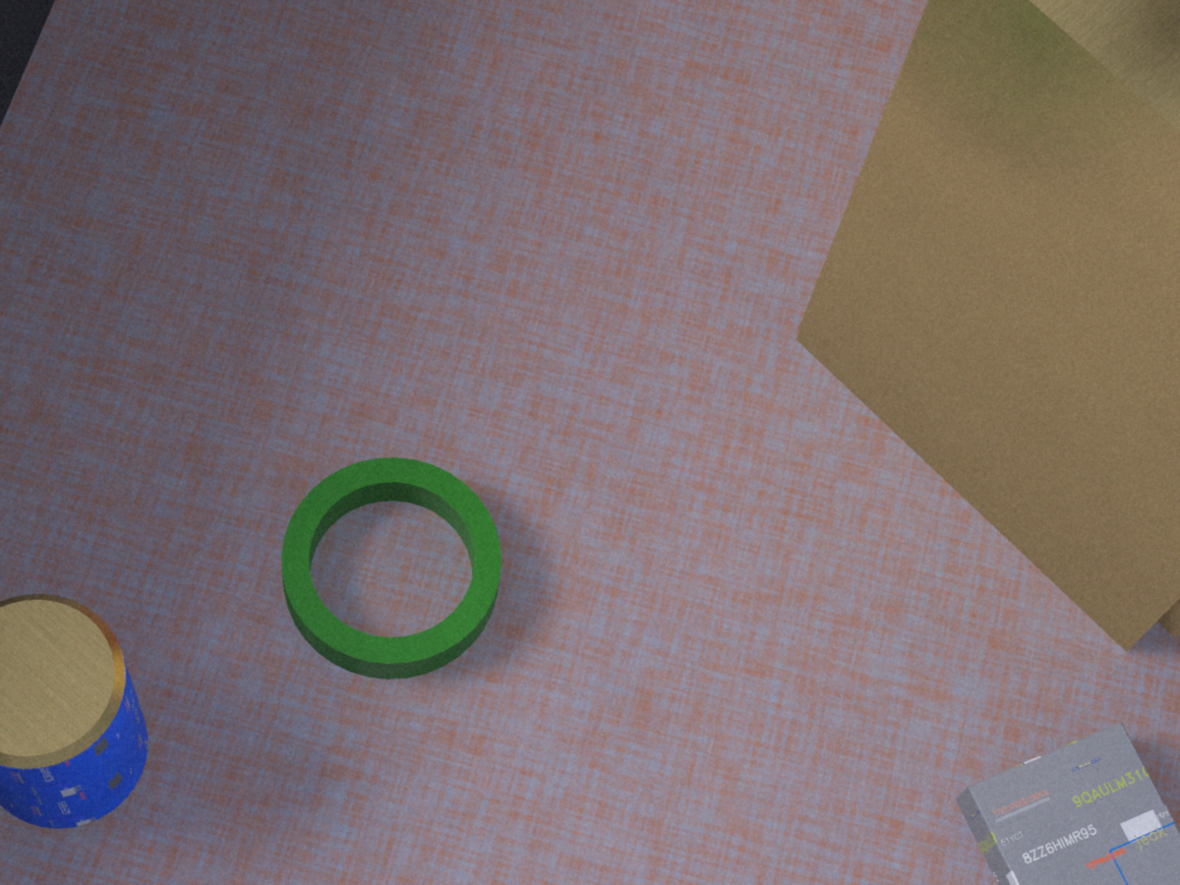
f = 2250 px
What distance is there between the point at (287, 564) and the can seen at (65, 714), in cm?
15.3 centimetres or so.
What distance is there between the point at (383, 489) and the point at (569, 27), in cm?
28.6 centimetres or so.
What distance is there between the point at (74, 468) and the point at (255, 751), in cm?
16.4 centimetres or so.
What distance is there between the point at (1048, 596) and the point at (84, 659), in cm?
45.8 centimetres or so.
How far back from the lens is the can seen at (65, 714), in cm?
Roughly 90.7 centimetres.
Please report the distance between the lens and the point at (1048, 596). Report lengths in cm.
108.5 centimetres from the camera.
